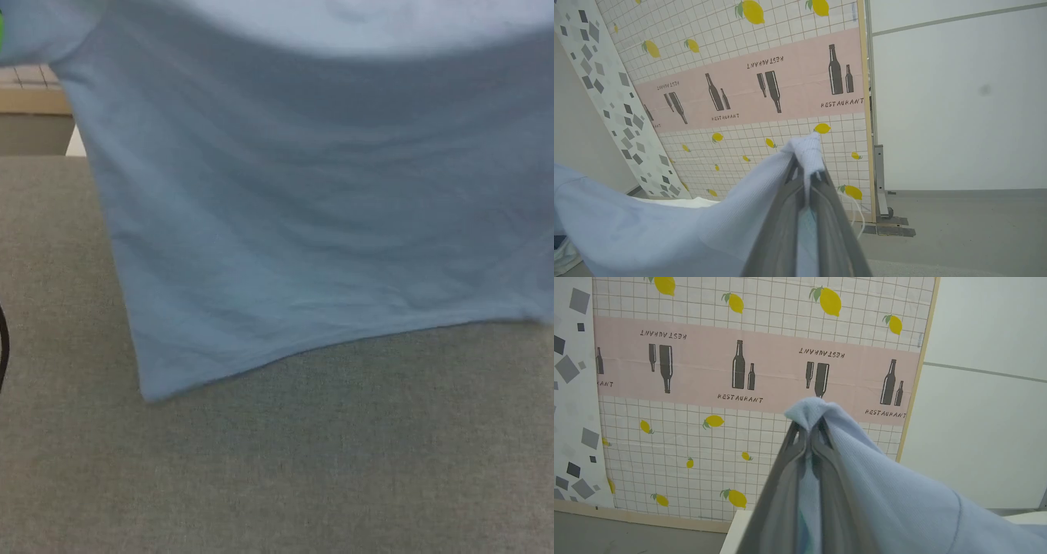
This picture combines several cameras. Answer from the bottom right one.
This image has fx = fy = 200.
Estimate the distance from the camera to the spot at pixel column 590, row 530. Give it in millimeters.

878 mm

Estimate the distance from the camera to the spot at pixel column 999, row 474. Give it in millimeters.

1154 mm

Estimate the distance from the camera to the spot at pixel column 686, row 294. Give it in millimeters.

674 mm

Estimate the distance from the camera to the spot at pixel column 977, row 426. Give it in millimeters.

1064 mm

